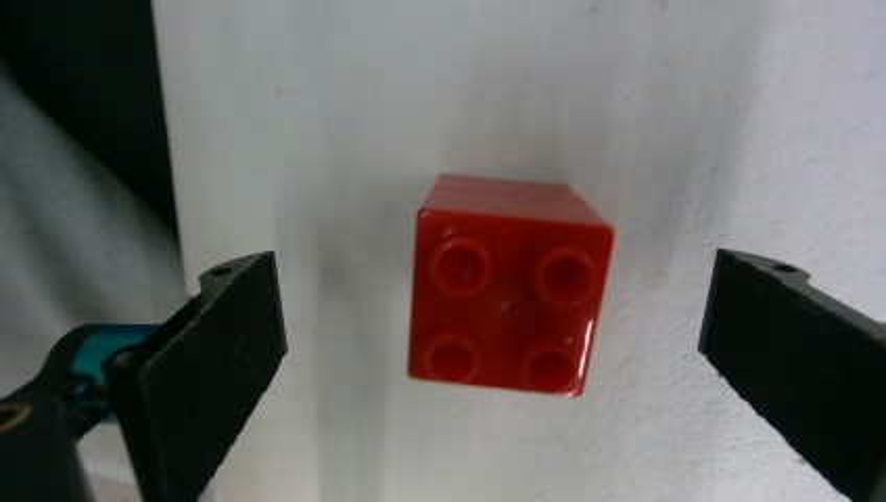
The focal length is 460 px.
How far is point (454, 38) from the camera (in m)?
0.10
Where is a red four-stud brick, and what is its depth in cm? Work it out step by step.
Position in the image: (506, 285)
Opposite edges: (414, 274), (601, 294)
Apparent span = sqrt((601 - 414)**2 + (294 - 274)**2) = 188 px
Actual span ~ 3.5 cm
Depth = focal length * actual span / apparent span = 460 * 3.5 / 188 = 8.6 cm
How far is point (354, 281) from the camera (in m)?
0.12
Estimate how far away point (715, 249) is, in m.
0.11
